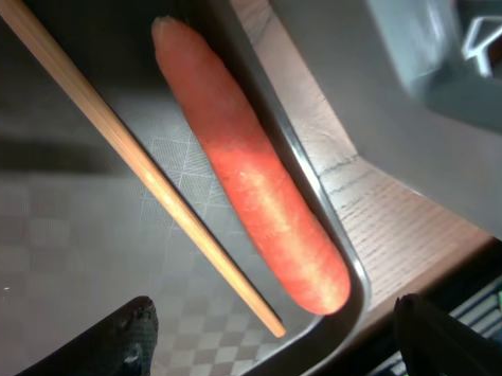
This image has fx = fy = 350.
**If the chopstick at (23, 24) is pushed straight away from the carrot at (289, 237), which way does the chopstick at (23, 24) slide in the image, left or right?
A) right B) left**
B)

**If this photo were rotated a quarter turn clockwise, would the carrot at (289, 237) end up below or above the chopstick at (23, 24)?
A) above B) below**
B)

**With image rows numbered from the top starting at zero, is the row number of the chopstick at (23, 24) larger than that of the carrot at (289, 237)?
A) no B) yes**
A)

